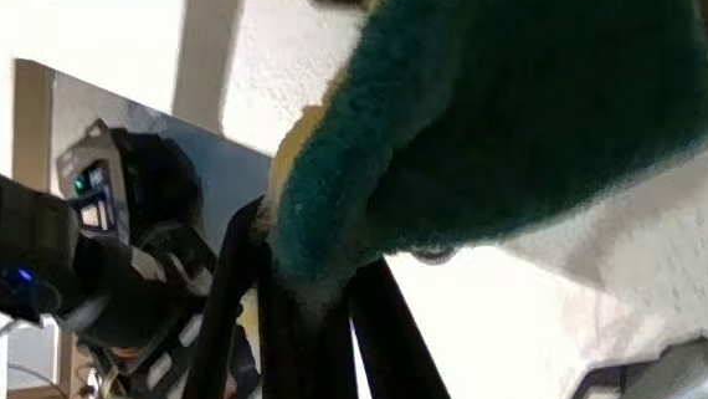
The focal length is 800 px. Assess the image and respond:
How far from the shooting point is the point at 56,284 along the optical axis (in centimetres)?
56.5

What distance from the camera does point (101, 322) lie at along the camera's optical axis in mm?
608

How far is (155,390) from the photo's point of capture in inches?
24.88

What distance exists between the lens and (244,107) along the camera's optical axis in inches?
22.86

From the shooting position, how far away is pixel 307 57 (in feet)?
1.706

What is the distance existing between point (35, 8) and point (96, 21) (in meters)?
0.217

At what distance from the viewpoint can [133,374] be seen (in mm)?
646

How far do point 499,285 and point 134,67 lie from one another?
970mm

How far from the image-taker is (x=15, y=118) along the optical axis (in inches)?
46.68

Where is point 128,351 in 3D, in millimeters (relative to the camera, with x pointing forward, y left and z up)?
(645, 190, -126)

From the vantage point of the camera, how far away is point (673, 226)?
0.335m

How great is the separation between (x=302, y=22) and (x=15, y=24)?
681 millimetres

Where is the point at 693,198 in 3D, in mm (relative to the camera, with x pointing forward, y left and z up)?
(329, -127, 0)

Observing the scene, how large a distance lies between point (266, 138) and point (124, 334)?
0.683 feet

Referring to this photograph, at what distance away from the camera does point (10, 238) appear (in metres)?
0.526

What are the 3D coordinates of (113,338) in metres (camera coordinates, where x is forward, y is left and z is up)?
(0.623, 0.196, -0.112)
